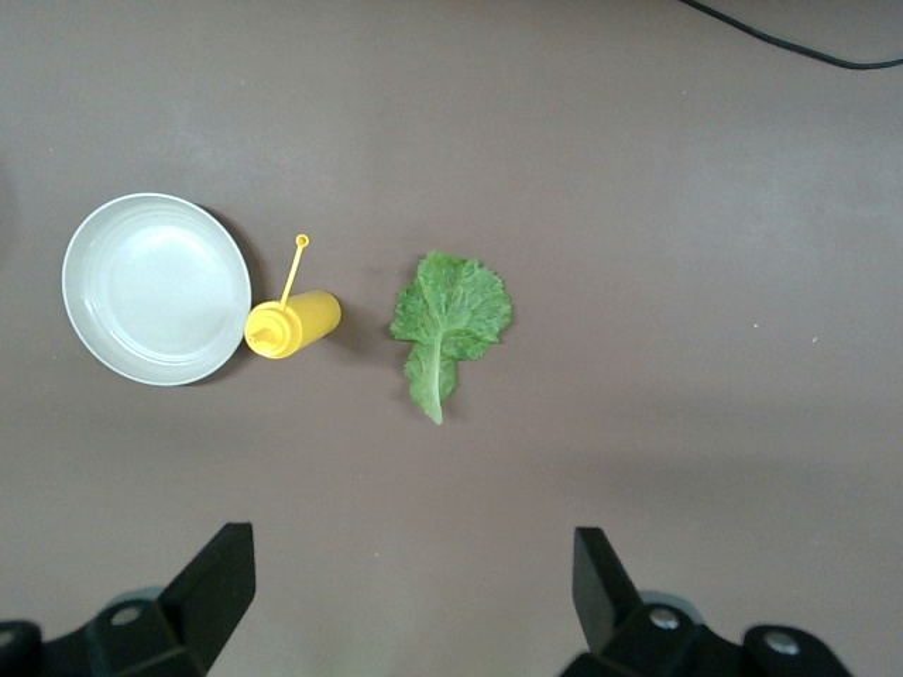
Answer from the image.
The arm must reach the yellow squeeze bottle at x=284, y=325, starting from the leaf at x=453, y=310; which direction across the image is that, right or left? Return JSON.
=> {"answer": "left"}
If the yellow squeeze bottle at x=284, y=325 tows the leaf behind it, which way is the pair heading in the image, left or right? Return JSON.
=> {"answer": "left"}
